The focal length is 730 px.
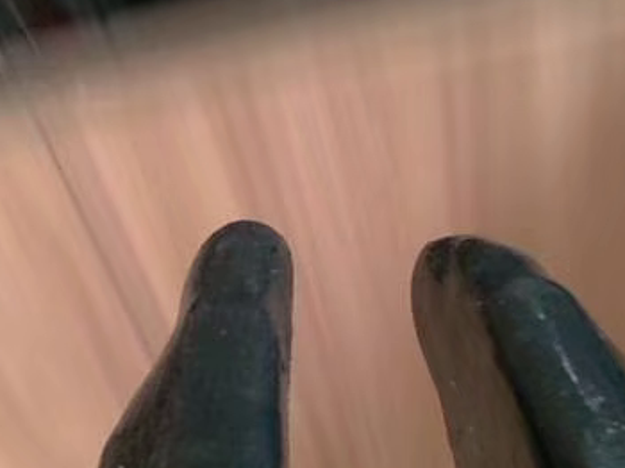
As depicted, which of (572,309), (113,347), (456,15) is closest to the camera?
(572,309)

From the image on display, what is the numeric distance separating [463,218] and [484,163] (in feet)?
0.12

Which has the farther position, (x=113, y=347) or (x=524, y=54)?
(x=113, y=347)

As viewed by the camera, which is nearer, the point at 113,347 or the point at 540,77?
the point at 540,77

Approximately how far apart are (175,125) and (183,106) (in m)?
0.01

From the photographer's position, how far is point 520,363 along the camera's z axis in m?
0.07

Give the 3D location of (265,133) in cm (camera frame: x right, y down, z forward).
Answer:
(-2.6, -5.4, 38.6)

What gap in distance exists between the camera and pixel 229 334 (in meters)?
0.07

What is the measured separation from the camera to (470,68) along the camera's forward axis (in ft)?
1.18

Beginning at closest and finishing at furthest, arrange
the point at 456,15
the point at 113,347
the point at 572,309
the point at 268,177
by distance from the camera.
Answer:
the point at 572,309 → the point at 456,15 → the point at 268,177 → the point at 113,347

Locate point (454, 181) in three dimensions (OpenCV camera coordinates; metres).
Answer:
(0.078, -0.029, 0.400)

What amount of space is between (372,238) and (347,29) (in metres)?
0.13

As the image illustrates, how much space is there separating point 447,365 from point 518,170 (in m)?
0.33

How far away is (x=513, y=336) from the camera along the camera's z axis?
68mm

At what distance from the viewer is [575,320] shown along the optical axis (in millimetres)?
69

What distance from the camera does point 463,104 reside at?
0.37m

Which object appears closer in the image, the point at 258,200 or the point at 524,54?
the point at 524,54

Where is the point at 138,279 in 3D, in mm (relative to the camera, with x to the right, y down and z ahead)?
(-112, 29, 455)

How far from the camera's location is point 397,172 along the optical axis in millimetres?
398

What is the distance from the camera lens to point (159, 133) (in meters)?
0.39

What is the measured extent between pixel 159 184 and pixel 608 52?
24.4 cm

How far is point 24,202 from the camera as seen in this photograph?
42.2cm
